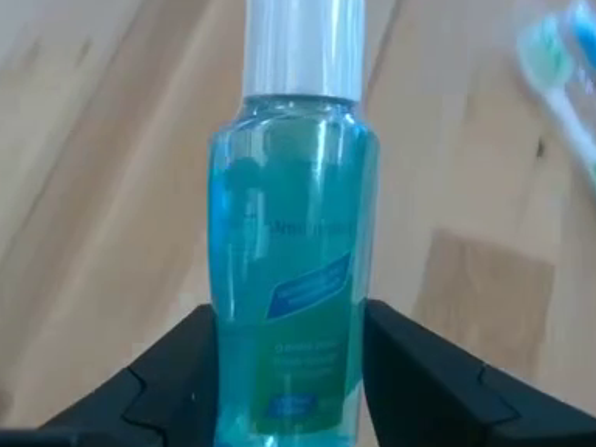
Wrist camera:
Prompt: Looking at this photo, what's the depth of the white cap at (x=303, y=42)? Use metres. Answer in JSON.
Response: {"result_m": 0.09}

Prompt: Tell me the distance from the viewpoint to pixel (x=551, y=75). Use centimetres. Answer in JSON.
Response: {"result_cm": 24}

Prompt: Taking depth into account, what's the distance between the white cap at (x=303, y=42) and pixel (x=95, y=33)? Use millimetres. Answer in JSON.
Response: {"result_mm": 197}

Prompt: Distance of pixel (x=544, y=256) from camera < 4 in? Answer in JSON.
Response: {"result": false}

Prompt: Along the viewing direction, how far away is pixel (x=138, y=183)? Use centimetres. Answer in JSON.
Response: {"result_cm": 21}

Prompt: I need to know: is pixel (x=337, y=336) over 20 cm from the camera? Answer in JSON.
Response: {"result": false}

